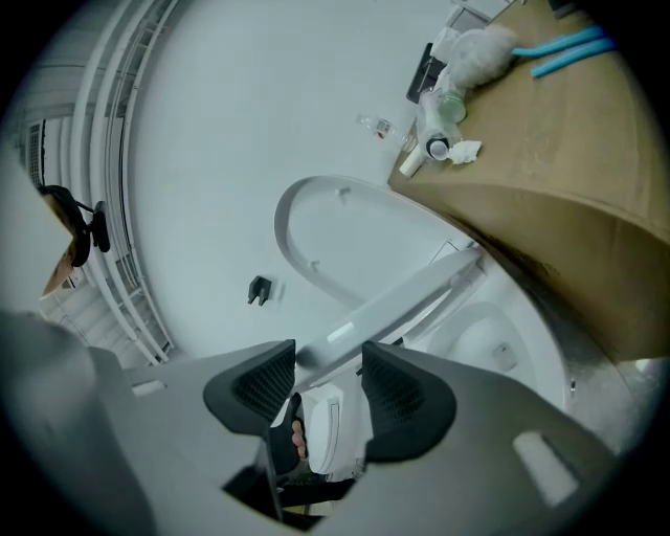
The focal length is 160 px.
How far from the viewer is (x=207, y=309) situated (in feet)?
3.687

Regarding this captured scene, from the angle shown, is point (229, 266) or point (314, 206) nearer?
point (314, 206)

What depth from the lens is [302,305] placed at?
962mm

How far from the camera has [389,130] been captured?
1.317 ft

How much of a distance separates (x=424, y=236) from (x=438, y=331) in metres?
0.272

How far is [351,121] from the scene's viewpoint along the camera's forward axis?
1.574 ft

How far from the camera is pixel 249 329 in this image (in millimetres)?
1166

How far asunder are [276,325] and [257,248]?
0.605 meters

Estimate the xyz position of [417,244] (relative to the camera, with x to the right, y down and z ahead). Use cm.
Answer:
(22.8, -6.1, 40.5)

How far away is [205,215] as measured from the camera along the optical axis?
72.9 cm

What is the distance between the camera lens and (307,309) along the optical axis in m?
0.977

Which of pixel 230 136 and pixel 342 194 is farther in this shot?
pixel 230 136

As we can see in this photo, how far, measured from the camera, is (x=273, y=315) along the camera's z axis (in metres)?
1.043

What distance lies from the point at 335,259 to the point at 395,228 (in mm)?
205

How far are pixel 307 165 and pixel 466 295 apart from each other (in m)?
0.701

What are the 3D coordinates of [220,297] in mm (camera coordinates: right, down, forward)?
(-853, 235, 1027)

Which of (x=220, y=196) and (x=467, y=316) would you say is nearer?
(x=467, y=316)

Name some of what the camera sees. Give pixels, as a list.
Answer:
- seat [407,298]
